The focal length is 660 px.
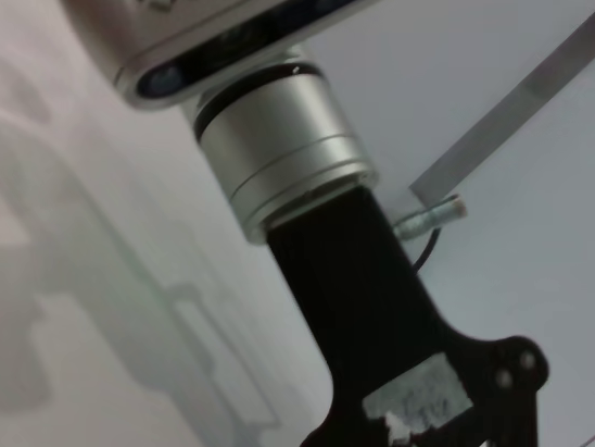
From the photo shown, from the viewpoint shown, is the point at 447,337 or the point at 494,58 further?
the point at 494,58

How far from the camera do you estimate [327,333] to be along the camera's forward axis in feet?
0.681

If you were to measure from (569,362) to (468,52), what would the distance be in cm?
37.9

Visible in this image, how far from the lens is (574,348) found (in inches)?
26.31

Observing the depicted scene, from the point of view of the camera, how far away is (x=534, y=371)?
0.638 feet

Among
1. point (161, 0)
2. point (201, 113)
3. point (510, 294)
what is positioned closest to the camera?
point (161, 0)

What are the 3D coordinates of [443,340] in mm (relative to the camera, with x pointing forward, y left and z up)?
(200, -45, -36)

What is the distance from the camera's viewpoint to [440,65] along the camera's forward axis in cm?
80.3

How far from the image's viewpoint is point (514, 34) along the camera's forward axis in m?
0.789

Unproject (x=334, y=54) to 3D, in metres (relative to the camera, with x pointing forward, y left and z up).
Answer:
(0.788, -0.045, 0.202)

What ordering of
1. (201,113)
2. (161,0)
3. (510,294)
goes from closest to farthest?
(161,0)
(201,113)
(510,294)

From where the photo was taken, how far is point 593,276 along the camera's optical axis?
0.685 meters

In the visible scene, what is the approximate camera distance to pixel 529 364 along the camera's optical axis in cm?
19.5

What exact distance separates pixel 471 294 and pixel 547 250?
9.7 centimetres

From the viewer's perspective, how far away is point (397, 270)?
0.208 m

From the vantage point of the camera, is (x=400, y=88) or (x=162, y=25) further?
(x=400, y=88)

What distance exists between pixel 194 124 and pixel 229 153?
0.071 ft

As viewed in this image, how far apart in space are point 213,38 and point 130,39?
2.0 cm

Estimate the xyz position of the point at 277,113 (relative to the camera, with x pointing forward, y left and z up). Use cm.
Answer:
(21.3, 0.6, 3.6)

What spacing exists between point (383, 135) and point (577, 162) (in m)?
0.232

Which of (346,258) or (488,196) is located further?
(488,196)

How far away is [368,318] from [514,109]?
2.218 ft

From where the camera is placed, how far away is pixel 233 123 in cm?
21.7
